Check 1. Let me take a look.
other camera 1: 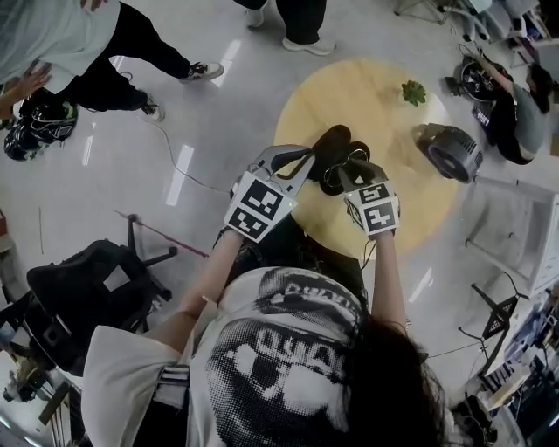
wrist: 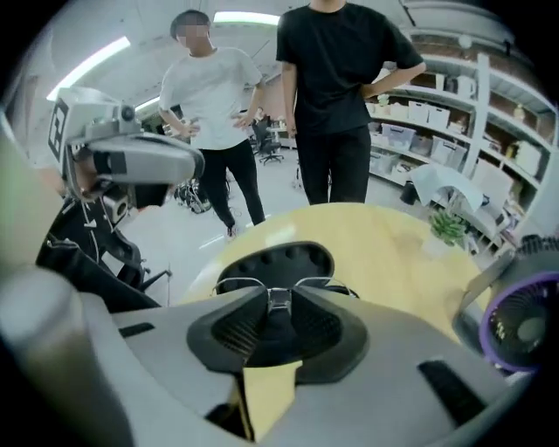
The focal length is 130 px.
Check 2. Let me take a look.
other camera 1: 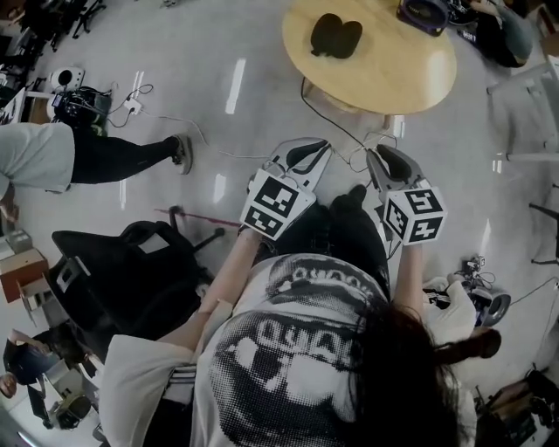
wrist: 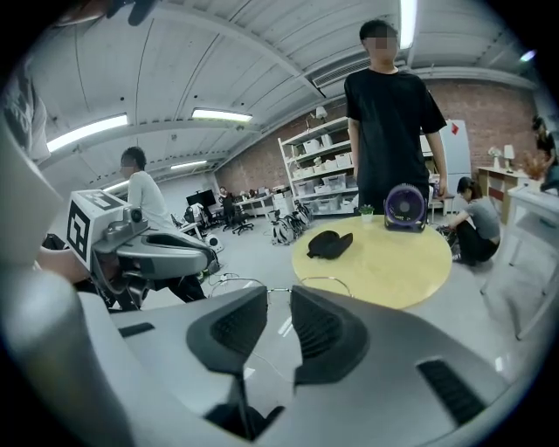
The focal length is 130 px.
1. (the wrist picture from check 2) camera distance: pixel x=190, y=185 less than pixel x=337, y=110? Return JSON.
{"value": false}
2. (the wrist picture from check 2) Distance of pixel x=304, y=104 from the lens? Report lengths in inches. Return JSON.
{"value_in": 99.4}
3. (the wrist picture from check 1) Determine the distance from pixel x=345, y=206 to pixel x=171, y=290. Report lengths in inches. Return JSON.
{"value_in": 56.0}
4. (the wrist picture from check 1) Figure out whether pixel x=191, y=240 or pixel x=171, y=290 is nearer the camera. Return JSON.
{"value": "pixel x=171, y=290"}
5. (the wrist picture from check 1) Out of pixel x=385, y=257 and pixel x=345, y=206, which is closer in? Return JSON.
{"value": "pixel x=385, y=257"}
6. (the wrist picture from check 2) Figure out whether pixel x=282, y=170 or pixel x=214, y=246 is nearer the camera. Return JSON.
{"value": "pixel x=214, y=246"}
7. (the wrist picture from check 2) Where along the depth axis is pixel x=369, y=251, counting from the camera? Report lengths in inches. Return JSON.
{"value_in": 15.3}
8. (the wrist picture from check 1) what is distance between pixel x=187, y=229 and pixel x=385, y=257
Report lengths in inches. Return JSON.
{"value_in": 76.4}
